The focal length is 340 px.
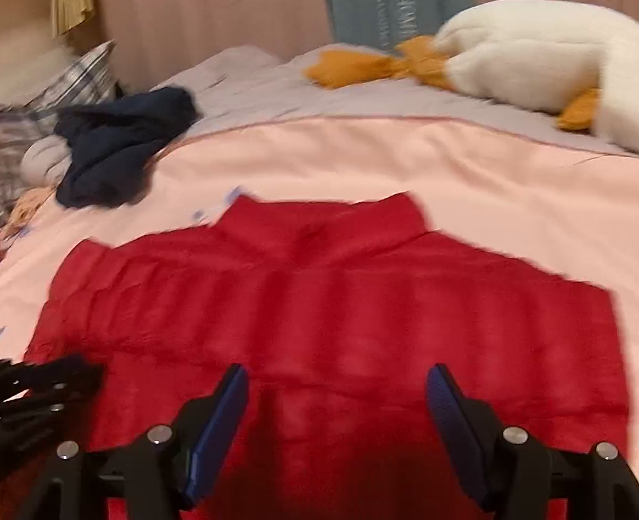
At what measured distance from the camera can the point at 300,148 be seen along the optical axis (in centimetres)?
43.5

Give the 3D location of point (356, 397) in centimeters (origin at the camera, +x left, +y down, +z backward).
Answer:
(-1.6, 5.9, -13.8)

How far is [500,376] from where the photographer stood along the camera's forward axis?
0.130 meters

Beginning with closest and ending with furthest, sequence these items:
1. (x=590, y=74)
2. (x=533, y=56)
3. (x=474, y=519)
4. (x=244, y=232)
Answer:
(x=474, y=519) < (x=244, y=232) < (x=590, y=74) < (x=533, y=56)

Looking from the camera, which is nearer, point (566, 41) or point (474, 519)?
point (474, 519)

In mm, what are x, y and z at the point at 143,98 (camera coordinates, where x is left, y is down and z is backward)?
(295, -273, -464)

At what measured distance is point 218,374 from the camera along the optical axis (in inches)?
6.12

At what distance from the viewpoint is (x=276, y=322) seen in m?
0.170

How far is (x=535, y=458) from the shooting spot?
0.182 ft

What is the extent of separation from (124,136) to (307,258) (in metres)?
0.431

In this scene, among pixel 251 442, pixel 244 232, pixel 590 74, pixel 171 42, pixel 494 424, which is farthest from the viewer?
pixel 171 42

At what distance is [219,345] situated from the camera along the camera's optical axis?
6.52 inches

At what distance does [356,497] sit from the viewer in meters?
0.108

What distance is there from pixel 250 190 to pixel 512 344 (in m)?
0.359

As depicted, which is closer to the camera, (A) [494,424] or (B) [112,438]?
(A) [494,424]

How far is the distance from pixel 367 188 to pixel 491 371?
0.912 ft

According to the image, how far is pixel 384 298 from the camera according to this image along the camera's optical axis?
168 millimetres

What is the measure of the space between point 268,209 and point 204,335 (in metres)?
0.166

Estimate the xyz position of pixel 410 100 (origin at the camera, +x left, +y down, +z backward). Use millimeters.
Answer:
(-120, -216, -409)

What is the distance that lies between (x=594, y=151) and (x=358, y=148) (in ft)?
1.061

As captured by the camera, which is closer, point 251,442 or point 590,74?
point 251,442

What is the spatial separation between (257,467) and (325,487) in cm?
3.0

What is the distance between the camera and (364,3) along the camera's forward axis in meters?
0.849
